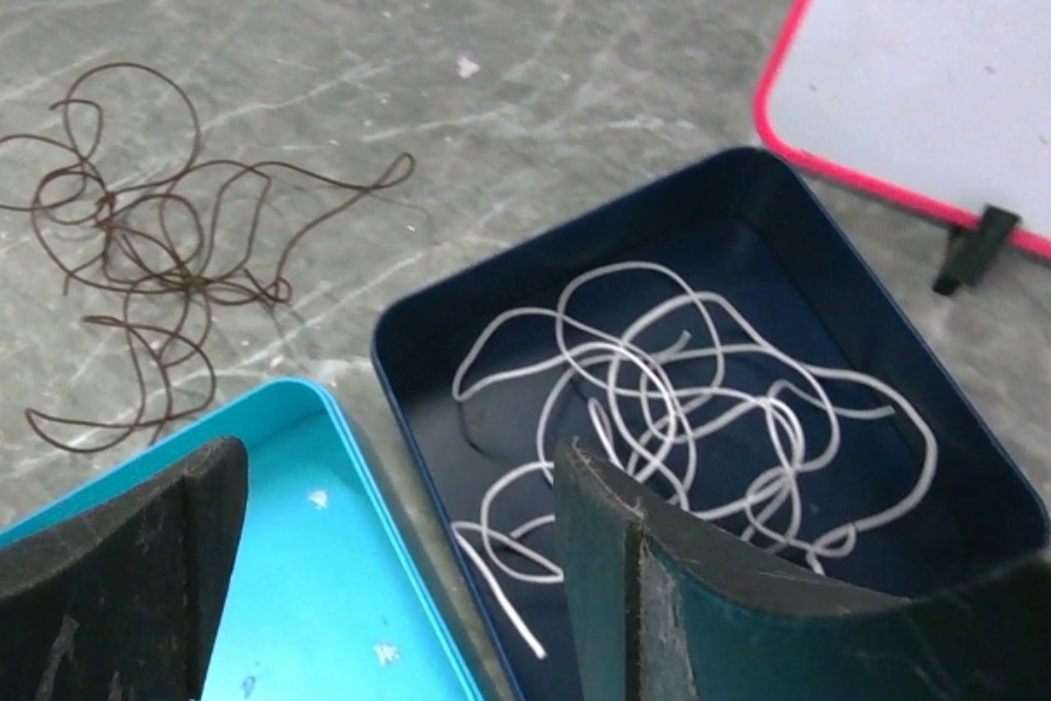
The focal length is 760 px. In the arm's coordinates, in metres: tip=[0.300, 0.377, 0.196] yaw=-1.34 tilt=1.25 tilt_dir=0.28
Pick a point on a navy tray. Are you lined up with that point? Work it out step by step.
Navy tray: pixel (727, 221)
Where the gripper would land if it went straight down: (474, 556)
Error right in the image ≈ 0.118 m
Error up in the image ≈ 0.152 m
Image right, in the arm's axes = (cos(yaw), sin(yaw)) = (cos(-1.34), sin(-1.34)) = (0.229, -0.973)
Image up, in the arm's axes = (-sin(yaw), cos(yaw)) = (0.973, 0.229)
Move = error right · image right + error up · image up = 0.118 · (0.229, -0.973) + 0.152 · (0.973, 0.229) = (0.175, -0.080) m
Goal = tip + move = (0.300, 0.377) + (0.175, -0.080) = (0.475, 0.297) m
Length of the move = √(0.175² + (-0.080)²) = 0.192 m
Lined up (within 0.02 m)? 0.192 ≥ 0.02, so no
